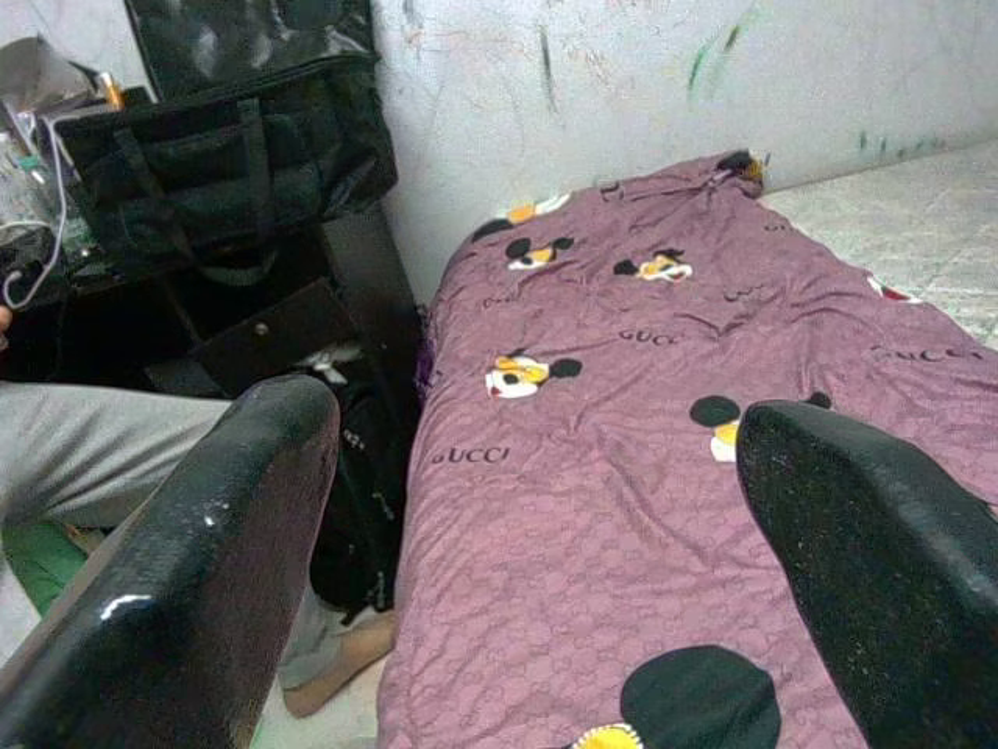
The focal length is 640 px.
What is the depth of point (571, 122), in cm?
128.2
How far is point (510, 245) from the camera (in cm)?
124.1
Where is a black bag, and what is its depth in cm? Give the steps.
Pixel: (240, 163)
Edge pixels: (82, 204), (387, 130)
Apparent size = √((387 - 82)² + (204 - 130)²) = 314 px
Real size ≈ 48.1 cm
Distance from the camera = focal length × real size / apparent size = 640 × 48.1 / 314 = 98.0 cm
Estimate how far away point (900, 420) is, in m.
0.61
